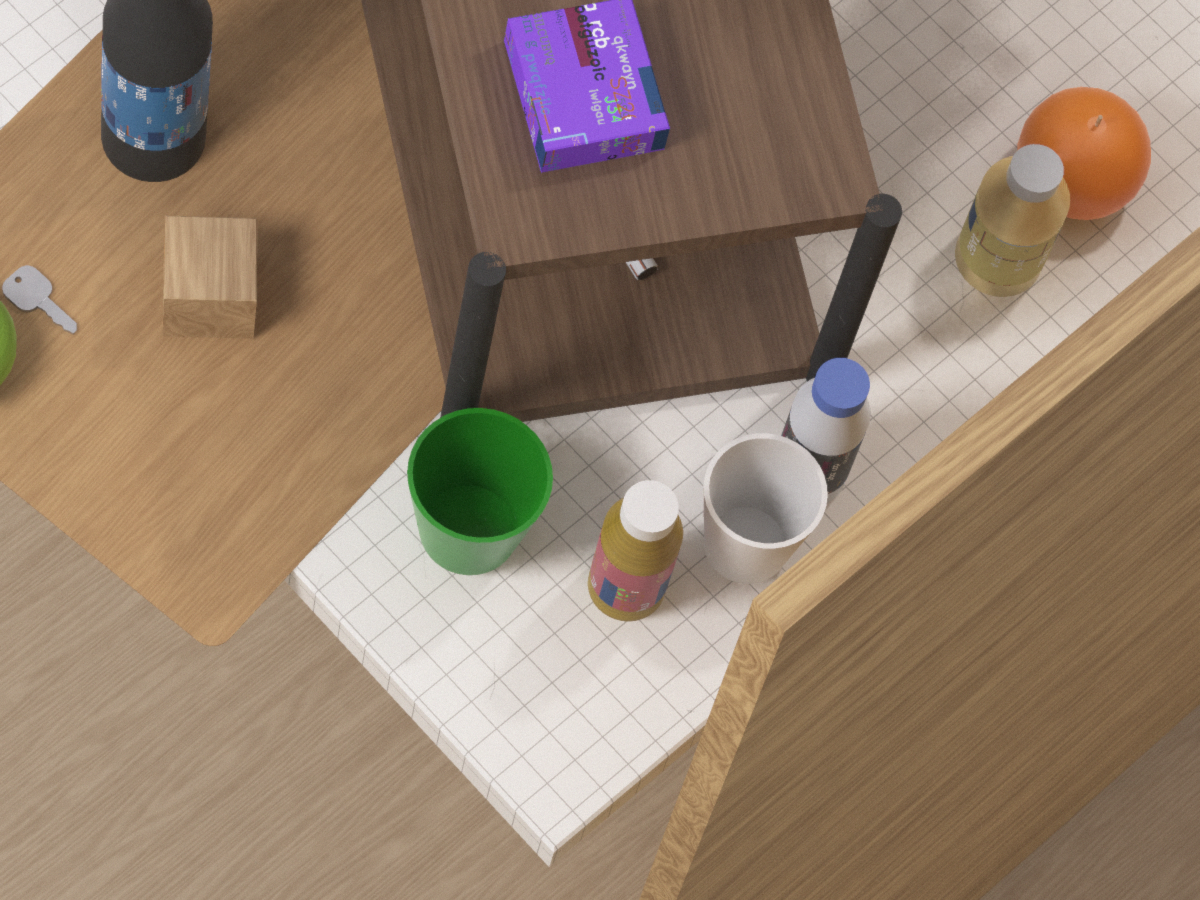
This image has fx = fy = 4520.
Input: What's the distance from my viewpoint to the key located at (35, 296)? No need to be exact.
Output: roughly 8 ft
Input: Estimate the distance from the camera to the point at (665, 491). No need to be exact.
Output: roughly 8 ft
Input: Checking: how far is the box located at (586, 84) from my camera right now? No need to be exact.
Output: roughly 8 ft
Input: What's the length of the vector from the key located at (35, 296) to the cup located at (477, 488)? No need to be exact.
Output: roughly 1 ft
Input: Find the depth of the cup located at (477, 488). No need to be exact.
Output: roughly 8 ft
